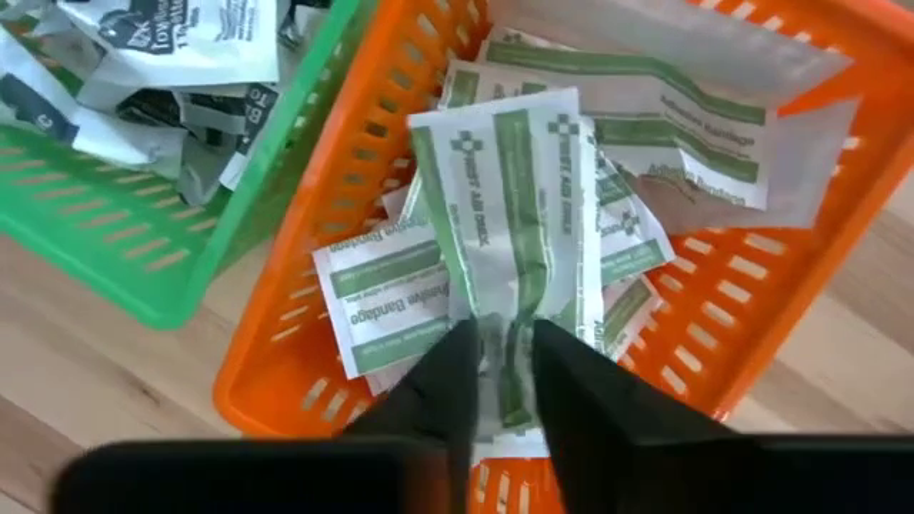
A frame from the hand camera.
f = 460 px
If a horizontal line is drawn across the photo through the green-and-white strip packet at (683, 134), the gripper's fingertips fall below it.
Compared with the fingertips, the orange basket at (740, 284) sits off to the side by 2.3 in right.
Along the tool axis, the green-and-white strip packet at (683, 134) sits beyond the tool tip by 1.1 in.
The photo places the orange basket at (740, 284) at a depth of 4.6 in.
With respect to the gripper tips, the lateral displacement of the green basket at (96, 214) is 4.5 in left.
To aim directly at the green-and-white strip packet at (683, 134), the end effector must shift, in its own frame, up.
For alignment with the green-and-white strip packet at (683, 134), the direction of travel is right.
